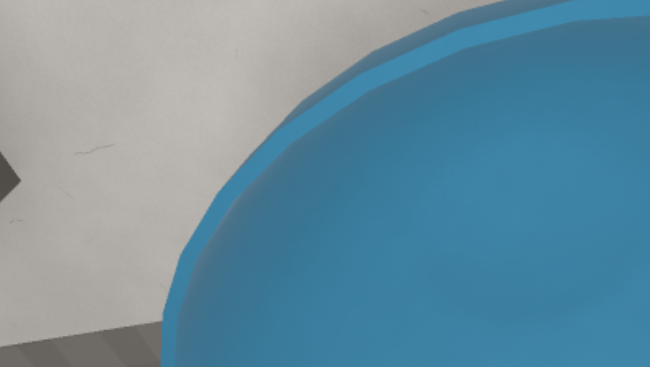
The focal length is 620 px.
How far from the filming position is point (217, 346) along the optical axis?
16.3cm

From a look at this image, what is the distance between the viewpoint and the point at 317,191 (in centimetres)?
17.3

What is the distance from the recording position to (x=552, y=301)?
0.210m

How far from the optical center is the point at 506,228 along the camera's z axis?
197mm

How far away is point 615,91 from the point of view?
0.163 meters

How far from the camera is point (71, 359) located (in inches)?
10.30

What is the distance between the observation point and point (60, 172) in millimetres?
212

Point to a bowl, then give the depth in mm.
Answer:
[608,280], 203 mm

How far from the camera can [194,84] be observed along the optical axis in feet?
0.625
